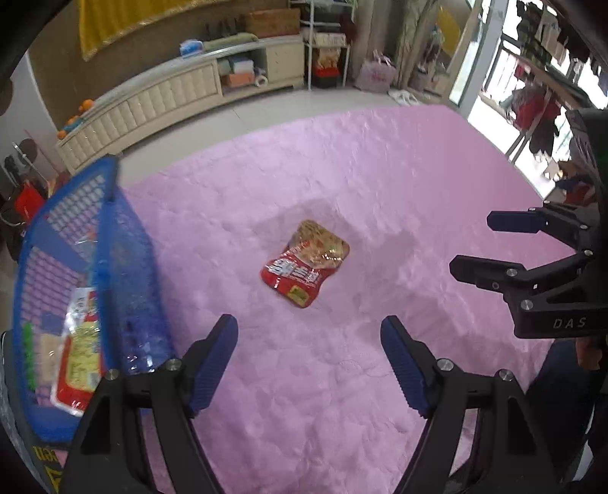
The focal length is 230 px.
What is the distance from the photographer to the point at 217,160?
30.9 centimetres

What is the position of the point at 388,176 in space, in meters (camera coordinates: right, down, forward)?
(0.112, -0.109, 0.300)

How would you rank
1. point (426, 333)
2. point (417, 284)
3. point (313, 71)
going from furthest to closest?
point (313, 71) > point (417, 284) > point (426, 333)

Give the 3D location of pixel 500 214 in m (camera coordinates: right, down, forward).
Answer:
(0.177, -0.037, 0.158)

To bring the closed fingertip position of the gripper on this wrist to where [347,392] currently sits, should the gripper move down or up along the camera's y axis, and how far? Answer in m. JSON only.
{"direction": "down", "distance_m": 0.085}

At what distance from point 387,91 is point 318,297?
71.65 inches

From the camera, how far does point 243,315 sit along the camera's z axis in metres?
0.206

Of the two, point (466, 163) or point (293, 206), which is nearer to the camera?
point (293, 206)

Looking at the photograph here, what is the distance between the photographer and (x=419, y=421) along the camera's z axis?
15.7cm

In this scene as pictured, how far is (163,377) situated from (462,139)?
1.913 ft

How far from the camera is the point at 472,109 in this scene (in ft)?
3.864

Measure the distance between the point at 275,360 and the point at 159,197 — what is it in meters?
0.265

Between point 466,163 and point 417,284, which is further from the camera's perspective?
point 466,163

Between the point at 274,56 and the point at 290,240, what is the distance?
57.29 inches

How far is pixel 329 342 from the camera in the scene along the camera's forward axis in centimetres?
19.7

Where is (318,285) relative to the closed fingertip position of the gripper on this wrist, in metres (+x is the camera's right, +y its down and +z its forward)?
(0.010, -0.005, 0.092)

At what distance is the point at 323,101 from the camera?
124.4 centimetres

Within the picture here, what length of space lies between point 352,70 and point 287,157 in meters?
1.589

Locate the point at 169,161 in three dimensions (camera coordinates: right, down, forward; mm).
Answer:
(-687, -461, 946)

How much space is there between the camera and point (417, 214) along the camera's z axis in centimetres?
26.9

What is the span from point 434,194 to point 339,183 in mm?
139

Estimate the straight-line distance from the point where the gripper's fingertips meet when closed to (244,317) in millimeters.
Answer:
98

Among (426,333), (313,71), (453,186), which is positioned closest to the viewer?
(426,333)

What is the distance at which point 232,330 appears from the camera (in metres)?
0.104

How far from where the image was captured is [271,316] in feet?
0.680

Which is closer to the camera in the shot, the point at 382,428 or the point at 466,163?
the point at 382,428

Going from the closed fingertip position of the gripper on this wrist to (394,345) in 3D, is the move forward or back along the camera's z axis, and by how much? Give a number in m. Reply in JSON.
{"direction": "back", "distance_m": 0.039}
